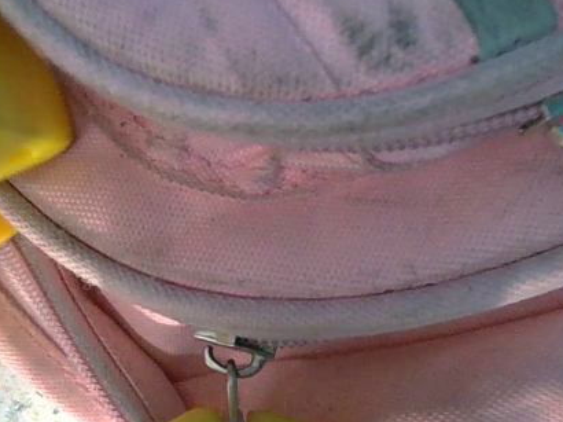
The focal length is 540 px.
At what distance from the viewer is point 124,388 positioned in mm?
117

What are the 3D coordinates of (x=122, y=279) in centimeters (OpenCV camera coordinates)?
(-2.8, 1.2, 9.1)

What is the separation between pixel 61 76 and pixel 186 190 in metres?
0.03

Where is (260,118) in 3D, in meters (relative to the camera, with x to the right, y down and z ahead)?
(-0.003, -0.013, 0.076)

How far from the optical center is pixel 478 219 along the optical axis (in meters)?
0.09

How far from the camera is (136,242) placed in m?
0.09

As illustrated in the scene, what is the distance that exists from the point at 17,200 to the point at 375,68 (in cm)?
6.3

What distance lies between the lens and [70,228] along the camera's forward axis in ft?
0.30

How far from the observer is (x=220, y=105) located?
7.6cm

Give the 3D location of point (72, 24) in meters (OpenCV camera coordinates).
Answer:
(-0.029, -0.026, 0.073)

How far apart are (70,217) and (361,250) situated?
0.167 ft

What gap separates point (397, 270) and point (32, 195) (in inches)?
2.55

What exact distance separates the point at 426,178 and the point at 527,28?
1.09 inches

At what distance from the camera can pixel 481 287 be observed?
0.09 meters

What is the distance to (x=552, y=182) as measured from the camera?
9.3 cm

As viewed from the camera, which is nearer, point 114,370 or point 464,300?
point 464,300

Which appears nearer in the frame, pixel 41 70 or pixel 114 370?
pixel 41 70

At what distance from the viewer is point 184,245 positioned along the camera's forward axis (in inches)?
3.67

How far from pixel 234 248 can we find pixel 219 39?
35mm

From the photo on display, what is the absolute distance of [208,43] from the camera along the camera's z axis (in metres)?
0.08
